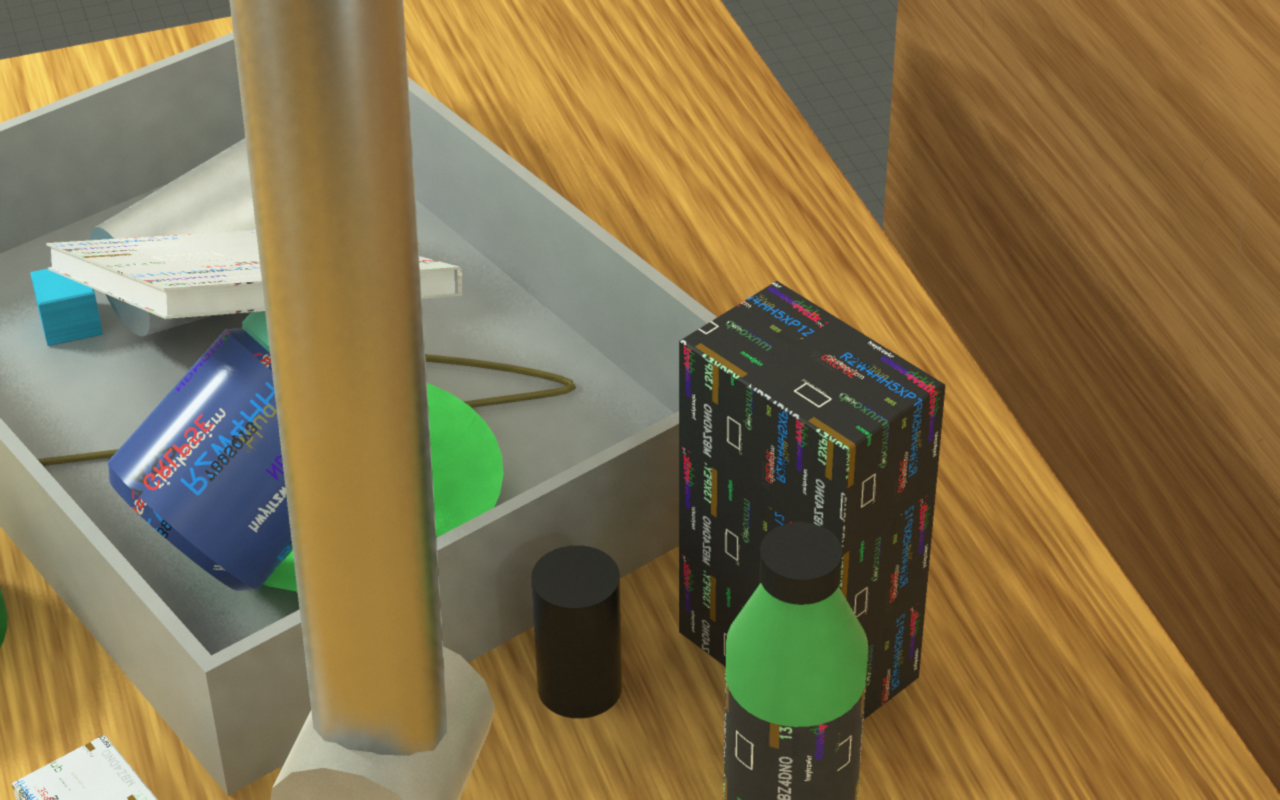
What's the camera's distance to the cube near column 65, row 308?
Options: 246.2 cm | 124.2 cm
124.2 cm
The cylinder near column 577, row 631 is how far from the cube near column 65, row 308?
Options: 18.1 cm | 73.8 cm | 8.9 cm | 36.5 cm
36.5 cm
So how far is the bottle near column 795, row 676 from the box near column 807, row 456?
Options: 15.6 cm | 44.7 cm | 9.2 cm | 26.4 cm
9.2 cm
So how far away from us is the bottle near column 795, row 676 in this picture?
Options: 196.7 cm | 42.8 cm | 91.7 cm | 421.9 cm
91.7 cm
Is the cylinder near column 577, row 631 further back in the scene than the surface at column 1228, row 357?
Options: Yes | No
No
